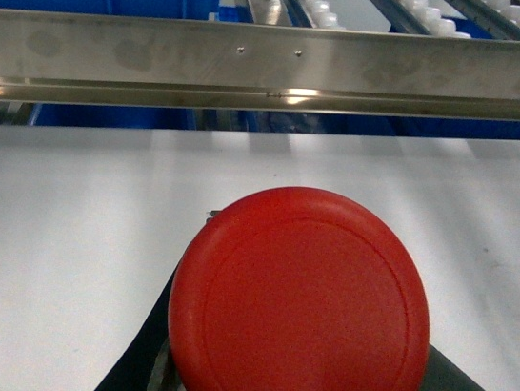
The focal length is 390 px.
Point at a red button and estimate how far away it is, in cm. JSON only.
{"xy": [300, 294], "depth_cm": 6.2}
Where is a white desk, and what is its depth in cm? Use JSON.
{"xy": [35, 249], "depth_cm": 39.0}
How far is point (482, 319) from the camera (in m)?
0.395
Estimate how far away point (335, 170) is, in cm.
49.3
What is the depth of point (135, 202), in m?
0.432
